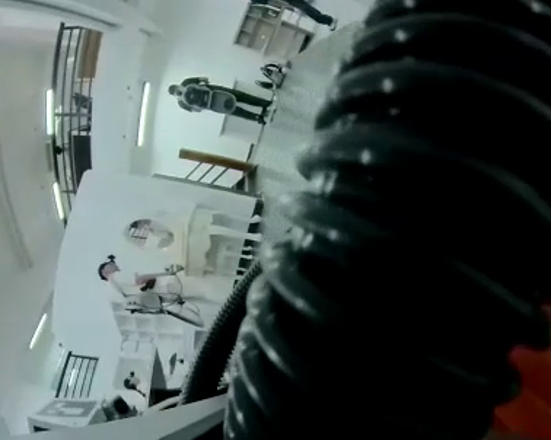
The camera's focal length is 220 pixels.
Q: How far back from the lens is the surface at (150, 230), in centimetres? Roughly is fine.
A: 266
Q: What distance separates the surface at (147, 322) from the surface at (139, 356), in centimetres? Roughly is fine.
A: 99
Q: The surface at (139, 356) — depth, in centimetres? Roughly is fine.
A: 336
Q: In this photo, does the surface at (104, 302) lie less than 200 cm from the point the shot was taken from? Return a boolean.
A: False
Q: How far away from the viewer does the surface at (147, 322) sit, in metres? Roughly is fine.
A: 3.18
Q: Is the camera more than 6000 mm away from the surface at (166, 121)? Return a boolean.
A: False
